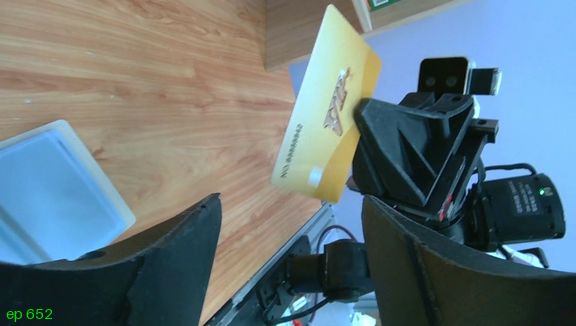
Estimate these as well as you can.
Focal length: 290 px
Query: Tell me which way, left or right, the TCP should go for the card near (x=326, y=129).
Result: right
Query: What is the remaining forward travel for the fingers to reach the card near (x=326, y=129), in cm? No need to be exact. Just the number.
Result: 2
